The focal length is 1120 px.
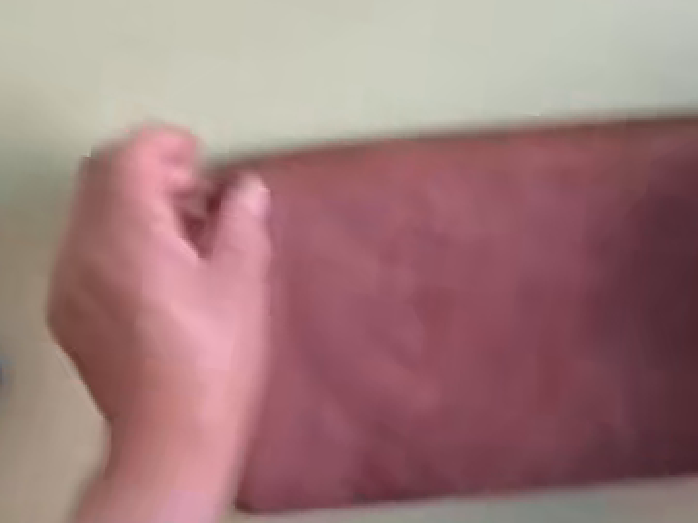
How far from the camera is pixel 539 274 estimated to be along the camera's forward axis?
1.547ft

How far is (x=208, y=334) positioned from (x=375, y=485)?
9.7cm

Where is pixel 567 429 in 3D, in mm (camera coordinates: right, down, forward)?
(90, 70, 456)

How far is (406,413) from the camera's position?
47.9 centimetres

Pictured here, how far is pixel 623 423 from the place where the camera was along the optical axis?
449 millimetres

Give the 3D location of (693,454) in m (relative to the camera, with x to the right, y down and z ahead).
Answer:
(0.140, 0.079, 0.442)

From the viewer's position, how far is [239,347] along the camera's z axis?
448 mm

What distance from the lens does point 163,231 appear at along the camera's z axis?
446 mm

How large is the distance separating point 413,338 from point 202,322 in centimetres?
9.2

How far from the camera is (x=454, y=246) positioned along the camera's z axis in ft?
1.597

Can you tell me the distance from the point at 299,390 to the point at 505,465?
9.5 centimetres

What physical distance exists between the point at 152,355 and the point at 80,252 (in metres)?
0.049

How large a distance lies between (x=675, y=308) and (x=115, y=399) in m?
0.220

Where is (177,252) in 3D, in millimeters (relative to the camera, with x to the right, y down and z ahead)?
(-61, -3, 446)

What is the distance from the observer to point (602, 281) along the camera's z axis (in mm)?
461

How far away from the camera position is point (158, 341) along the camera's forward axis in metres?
0.434

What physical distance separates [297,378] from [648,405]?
0.492 feet

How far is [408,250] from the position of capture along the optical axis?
493 millimetres
